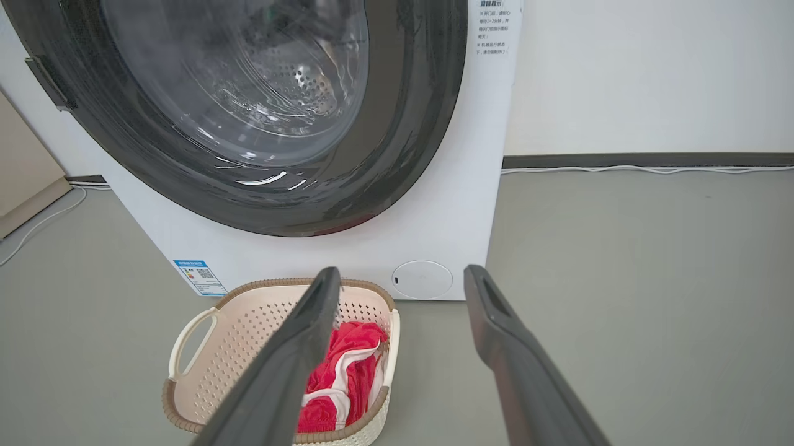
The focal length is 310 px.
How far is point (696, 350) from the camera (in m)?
0.50
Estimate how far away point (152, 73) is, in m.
0.38
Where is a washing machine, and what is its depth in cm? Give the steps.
Location: (293, 119)
Edge pixels: (83, 149), (502, 149)
Size in the image = 502 − 83 = 419 px
True size ≈ 60.6 cm
Distance from the camera = focal length × true size ÷ size in the image = 310 × 60.6 ÷ 419 = 44.8 cm
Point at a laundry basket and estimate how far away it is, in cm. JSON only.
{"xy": [249, 313], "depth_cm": 52.9}
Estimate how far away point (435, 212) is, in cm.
49.6
